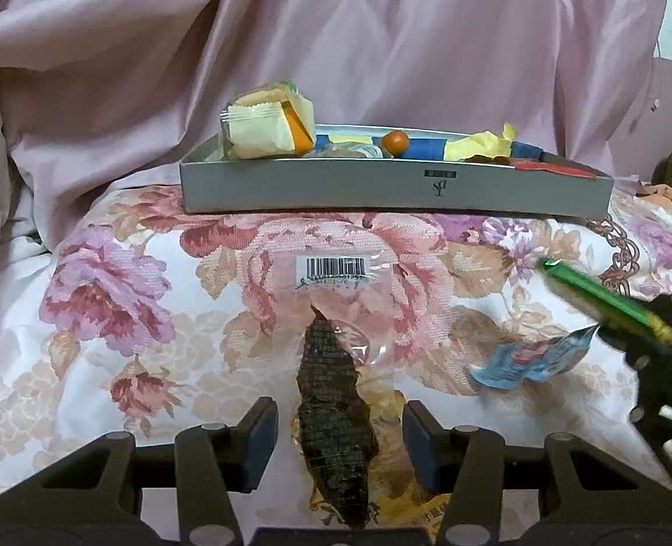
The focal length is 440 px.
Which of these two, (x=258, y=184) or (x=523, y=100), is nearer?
(x=258, y=184)

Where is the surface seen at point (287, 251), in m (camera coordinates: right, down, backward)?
(-0.032, -0.014, -0.291)

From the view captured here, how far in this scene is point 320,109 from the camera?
0.530 meters

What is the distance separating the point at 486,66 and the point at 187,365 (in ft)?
1.883

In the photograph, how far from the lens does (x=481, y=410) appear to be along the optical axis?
0.810 ft

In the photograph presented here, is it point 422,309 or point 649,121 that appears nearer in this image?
point 422,309

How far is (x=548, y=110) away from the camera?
2.180ft

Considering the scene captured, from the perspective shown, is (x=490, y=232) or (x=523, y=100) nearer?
(x=490, y=232)

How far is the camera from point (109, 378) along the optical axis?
0.239 m

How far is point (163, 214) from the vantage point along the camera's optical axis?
0.304m

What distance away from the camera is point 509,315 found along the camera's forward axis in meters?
0.317

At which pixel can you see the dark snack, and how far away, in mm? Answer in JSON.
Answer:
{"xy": [332, 400], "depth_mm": 145}

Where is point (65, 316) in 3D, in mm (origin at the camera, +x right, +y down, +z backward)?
(-188, 27, -260)

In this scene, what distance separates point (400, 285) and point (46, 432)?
25.3 cm

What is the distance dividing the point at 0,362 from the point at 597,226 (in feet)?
1.634

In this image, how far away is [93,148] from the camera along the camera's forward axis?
0.361 metres

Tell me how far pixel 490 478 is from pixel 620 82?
2.571 ft

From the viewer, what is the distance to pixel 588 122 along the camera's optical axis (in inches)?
24.77
